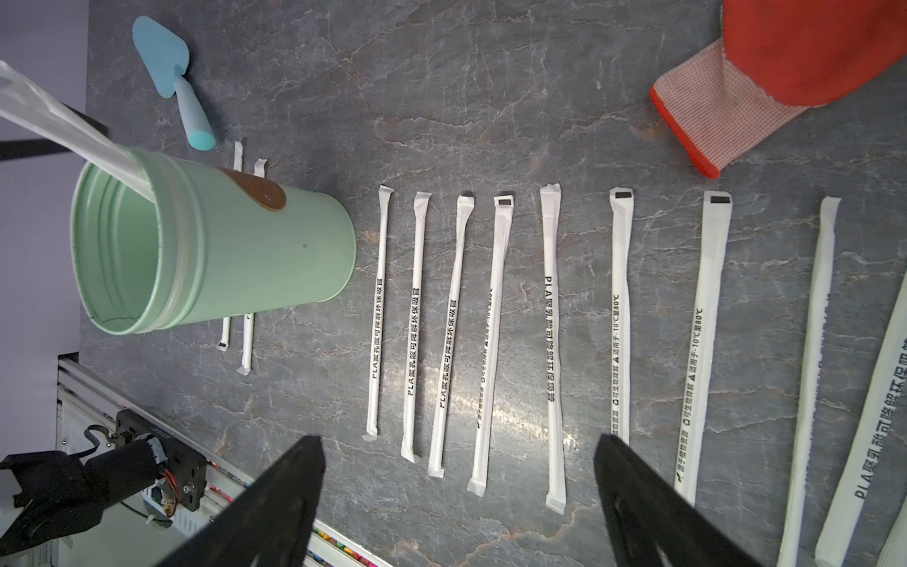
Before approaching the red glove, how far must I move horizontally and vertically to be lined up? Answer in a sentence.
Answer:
Lining the jaws up with the red glove requires a translation of 7.5 inches right and 4.4 inches up.
